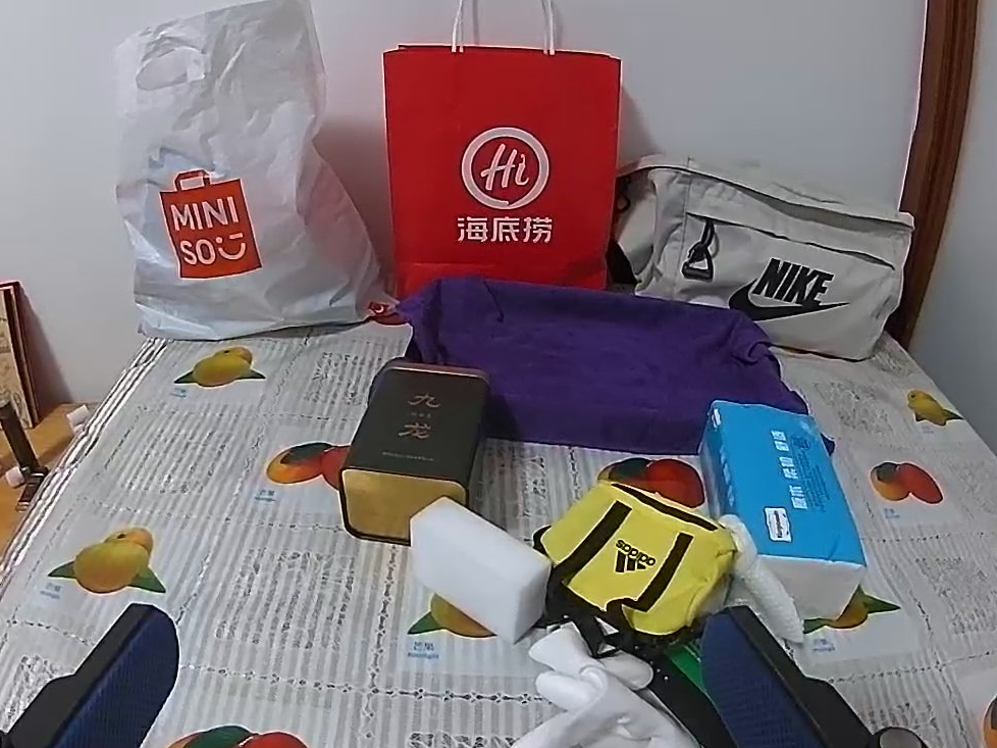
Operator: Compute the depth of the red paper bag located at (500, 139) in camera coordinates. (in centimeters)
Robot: 55.7 centimeters
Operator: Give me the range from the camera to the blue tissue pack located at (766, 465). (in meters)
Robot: 0.377 meters
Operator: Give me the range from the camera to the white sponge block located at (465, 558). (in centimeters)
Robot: 34.1 centimeters
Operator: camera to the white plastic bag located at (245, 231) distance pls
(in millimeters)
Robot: 521 millimeters
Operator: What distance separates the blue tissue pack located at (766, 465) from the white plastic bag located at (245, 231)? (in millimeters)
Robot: 463 millimeters
